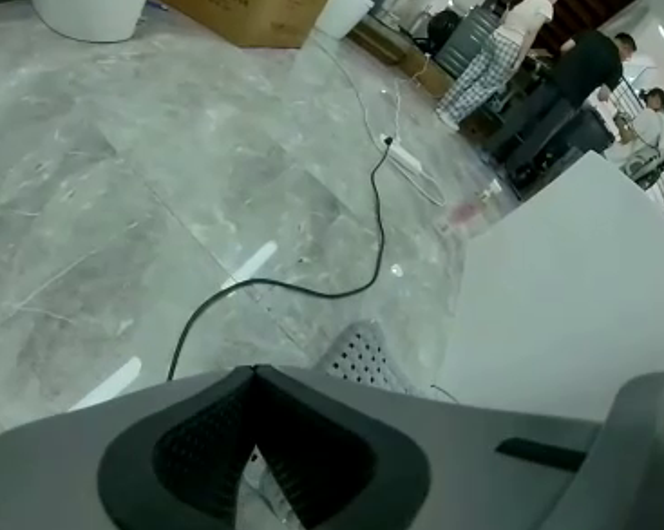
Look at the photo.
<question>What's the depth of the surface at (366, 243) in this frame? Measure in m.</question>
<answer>About 0.704 m.</answer>
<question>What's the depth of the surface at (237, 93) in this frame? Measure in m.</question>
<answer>About 0.718 m.</answer>
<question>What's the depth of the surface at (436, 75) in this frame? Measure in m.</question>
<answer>About 2.646 m.</answer>
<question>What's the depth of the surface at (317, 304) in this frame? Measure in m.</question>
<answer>About 0.523 m.</answer>
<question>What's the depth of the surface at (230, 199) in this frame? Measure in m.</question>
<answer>About 0.510 m.</answer>
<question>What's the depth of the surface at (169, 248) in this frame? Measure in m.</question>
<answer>About 0.388 m.</answer>
